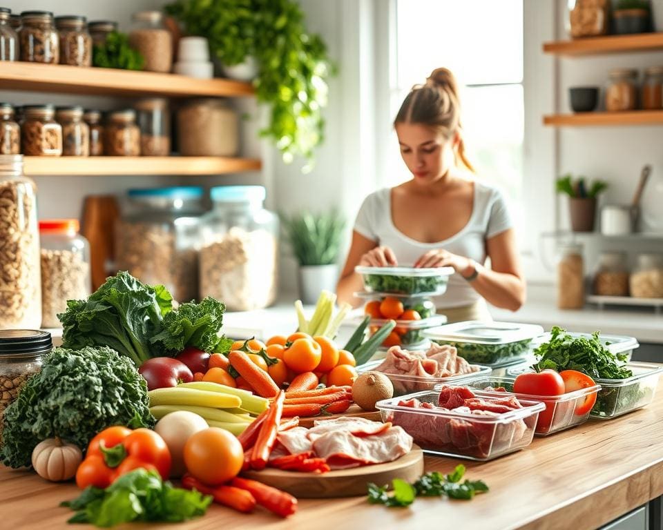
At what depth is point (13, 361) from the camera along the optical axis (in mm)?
1629

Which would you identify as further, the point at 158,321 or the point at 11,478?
the point at 158,321

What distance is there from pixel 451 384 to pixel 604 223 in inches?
78.3

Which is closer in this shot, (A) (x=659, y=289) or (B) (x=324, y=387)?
(B) (x=324, y=387)

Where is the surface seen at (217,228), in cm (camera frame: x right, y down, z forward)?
(-45, -15, 385)

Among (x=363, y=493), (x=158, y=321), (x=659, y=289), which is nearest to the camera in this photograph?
(x=363, y=493)

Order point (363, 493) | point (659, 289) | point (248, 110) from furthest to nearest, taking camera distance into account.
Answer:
point (248, 110) → point (659, 289) → point (363, 493)

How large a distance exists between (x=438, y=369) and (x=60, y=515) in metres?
0.79

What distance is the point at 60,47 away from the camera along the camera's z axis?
3418 mm

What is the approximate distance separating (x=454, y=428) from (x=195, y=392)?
43cm

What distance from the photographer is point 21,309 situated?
9.77ft

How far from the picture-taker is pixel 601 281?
11.8 feet

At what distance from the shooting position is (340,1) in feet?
13.6

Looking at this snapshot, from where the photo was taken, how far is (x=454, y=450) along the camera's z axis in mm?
1584

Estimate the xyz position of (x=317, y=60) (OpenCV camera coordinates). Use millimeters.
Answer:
(-59, -860, 4059)

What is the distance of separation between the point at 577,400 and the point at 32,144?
89.2 inches

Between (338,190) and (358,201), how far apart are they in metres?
0.11

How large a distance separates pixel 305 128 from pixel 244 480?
9.28 ft

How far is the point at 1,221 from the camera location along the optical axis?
2908mm

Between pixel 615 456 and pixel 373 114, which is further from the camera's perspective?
pixel 373 114

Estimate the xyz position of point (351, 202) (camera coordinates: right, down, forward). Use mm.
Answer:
(85, -269, 4164)

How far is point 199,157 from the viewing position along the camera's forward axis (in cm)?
398

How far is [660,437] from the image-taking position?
68.4 inches
